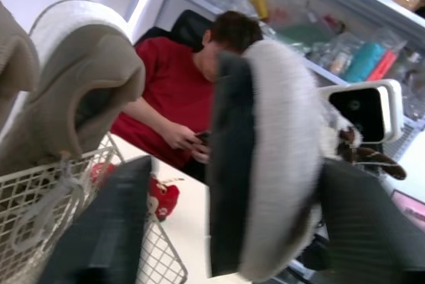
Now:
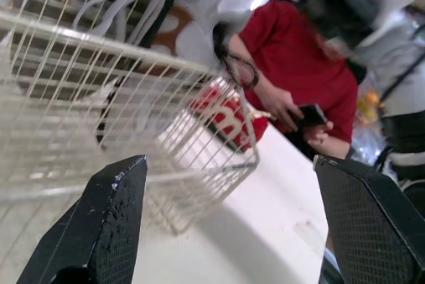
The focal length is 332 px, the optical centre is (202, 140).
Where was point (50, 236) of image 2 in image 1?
on the gripper
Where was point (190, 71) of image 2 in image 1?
hidden
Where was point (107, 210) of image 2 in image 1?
on the gripper
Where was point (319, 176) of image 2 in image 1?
on the gripper
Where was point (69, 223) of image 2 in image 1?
on the gripper
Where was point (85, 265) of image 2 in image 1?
on the gripper
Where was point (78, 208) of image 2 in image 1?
on the gripper
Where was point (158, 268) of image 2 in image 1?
out of view
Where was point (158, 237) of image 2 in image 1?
out of view
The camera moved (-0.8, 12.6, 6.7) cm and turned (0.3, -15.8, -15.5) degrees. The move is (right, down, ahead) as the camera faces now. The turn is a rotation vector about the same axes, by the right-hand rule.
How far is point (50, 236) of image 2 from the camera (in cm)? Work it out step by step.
In image 1: it moves with the camera, so can't triangulate
Depth ≈ 6.5 cm
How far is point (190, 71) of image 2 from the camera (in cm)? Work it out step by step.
In image 1: hidden, so can't triangulate
Depth ≈ 23.5 cm
